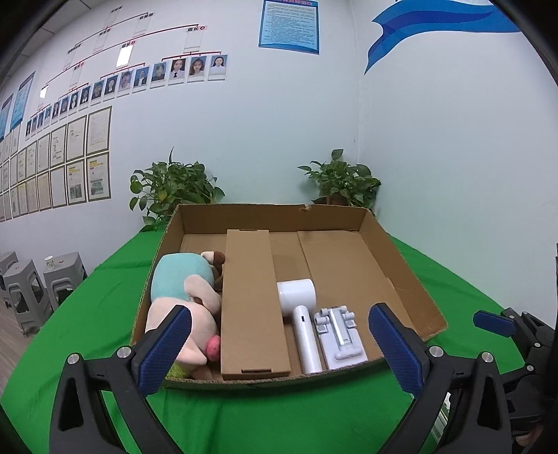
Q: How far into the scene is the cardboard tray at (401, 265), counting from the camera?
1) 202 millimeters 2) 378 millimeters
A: 2) 378 millimeters
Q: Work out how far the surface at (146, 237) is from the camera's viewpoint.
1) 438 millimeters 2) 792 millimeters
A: 2) 792 millimeters
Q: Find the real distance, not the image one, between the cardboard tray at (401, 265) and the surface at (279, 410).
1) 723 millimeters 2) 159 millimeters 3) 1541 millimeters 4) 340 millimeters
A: 4) 340 millimeters
